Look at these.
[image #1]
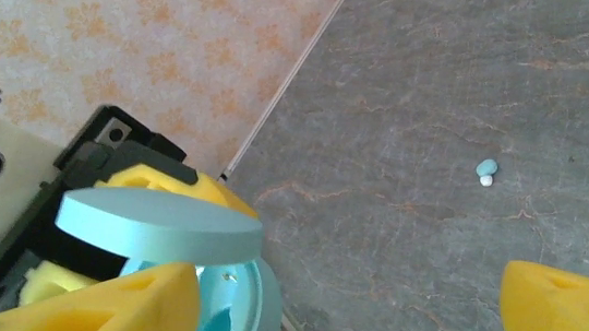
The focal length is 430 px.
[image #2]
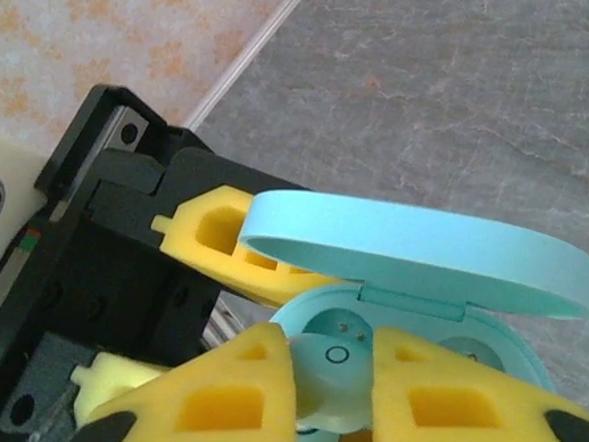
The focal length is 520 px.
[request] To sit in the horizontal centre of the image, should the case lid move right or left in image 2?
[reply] left
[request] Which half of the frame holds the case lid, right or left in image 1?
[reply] left
